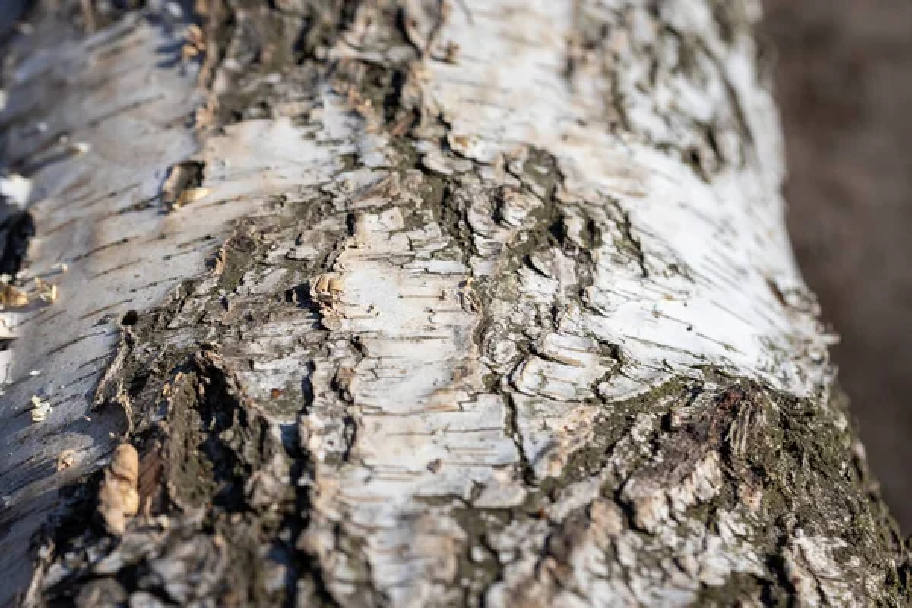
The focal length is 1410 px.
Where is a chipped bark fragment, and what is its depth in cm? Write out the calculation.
Pixel: (120, 490)
Edges: (113, 532), (128, 444)
Span in pixels = sqrt((128 - 113)^2 + (532 - 444)^2) = 89 px
Actual span ≈ 3.0 cm
Distance from the camera = focal length * actual span / span in pixels = 1410 * 3.0 / 89 = 47.5 cm
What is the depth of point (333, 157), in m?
0.607
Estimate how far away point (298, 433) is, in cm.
48.0
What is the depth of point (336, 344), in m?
0.513
